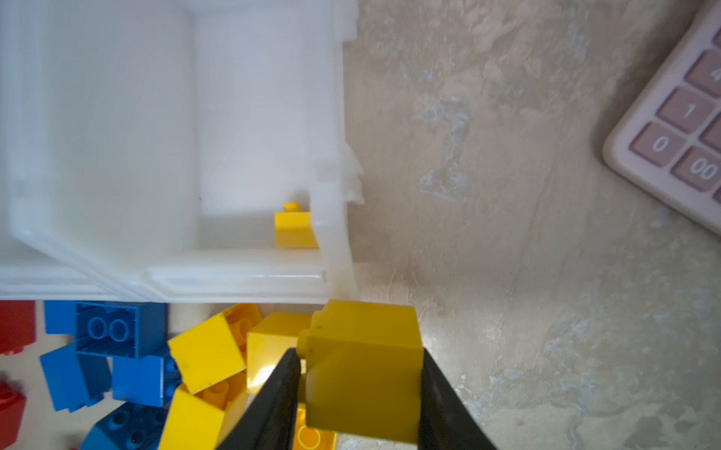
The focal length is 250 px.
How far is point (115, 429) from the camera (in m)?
0.16
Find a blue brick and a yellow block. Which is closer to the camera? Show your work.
Blue brick: at (76, 374), depth ≈ 17.8 cm
Yellow block: at (361, 345), depth ≈ 8.1 cm
Depths: 8.1 < 17.8
Closer: yellow block
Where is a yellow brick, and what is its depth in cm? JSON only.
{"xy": [274, 335], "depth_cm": 13.8}
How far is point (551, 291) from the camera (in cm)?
14.4
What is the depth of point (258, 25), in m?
0.16
